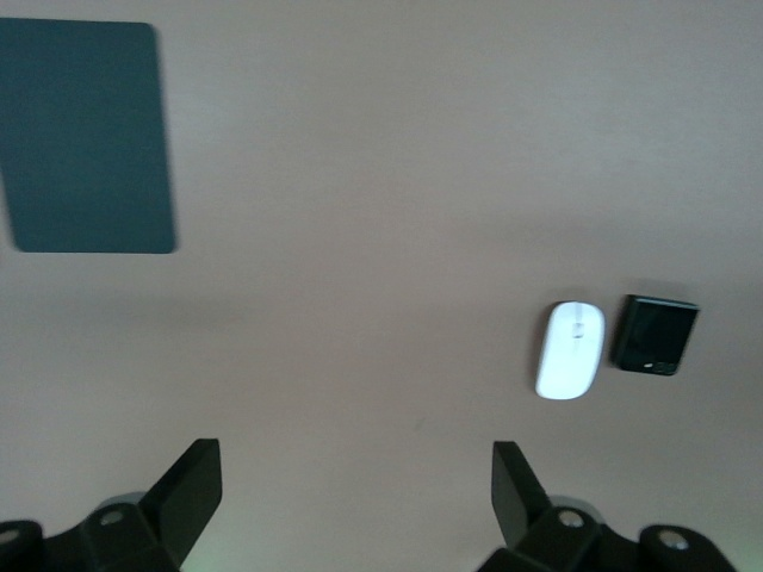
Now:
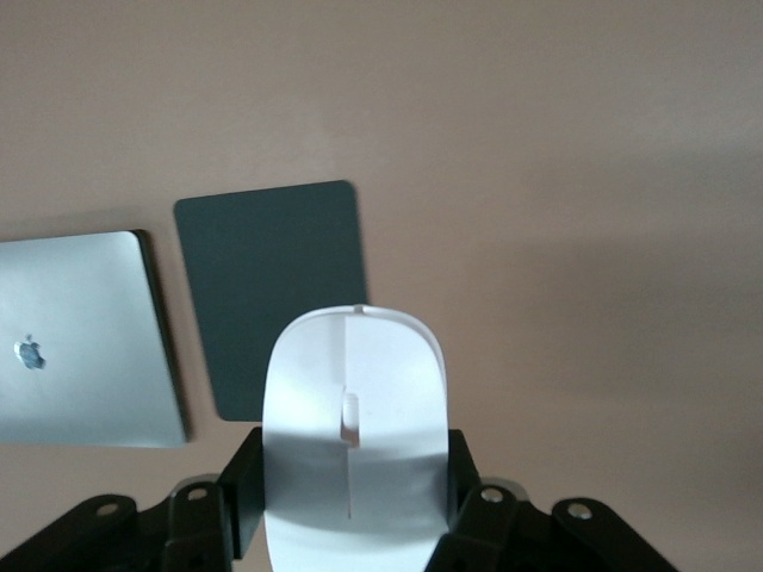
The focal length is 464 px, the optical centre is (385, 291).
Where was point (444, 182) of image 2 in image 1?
[232, 38]
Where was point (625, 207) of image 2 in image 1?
[370, 77]
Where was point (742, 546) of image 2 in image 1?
[449, 354]
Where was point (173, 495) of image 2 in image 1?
on the gripper
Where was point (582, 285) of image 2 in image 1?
[339, 137]
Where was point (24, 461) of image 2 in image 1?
out of view
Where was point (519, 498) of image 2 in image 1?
on the gripper
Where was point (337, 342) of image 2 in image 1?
out of view
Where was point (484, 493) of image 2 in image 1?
on the gripper
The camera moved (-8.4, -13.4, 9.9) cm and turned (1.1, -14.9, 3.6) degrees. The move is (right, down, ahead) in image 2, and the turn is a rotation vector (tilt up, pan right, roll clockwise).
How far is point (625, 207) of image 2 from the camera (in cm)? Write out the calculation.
Match in image 1: (370, 77)
Lens distortion: small
With the camera's turn undone = (370, 77) rotated by (-1.1, 14.9, -3.6) degrees = (478, 81)
Shift in x = 478 - 625 = -147 px
Pixels from centre = 478 - 385 = 93 px
Depth = (focal length × move right - pixels from centre × move ahead) / shift = (464 × (-8.4) - 93 × 9.9) / (-147) = (-3897.6 - 920.7) / (-147) = -4818.3 / (-147) = 32.8 cm
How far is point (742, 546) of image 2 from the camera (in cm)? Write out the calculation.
Match in image 1: (449, 354)
Lens distortion: small
With the camera's turn undone = (449, 354) rotated by (-1.1, 14.9, -3.6) degrees = (585, 360)
Shift in y = 360 - 546 = -186 px
Pixels from centre = 360 - 291 = 69 px
Depth = (focal length × move down - pixels from centre × move ahead) / shift = (464 × (-13.4) - 69 × 9.9) / (-186) = (-6217.6 - 683.1) / (-186) = -6900.7 / (-186) = 37.1 cm
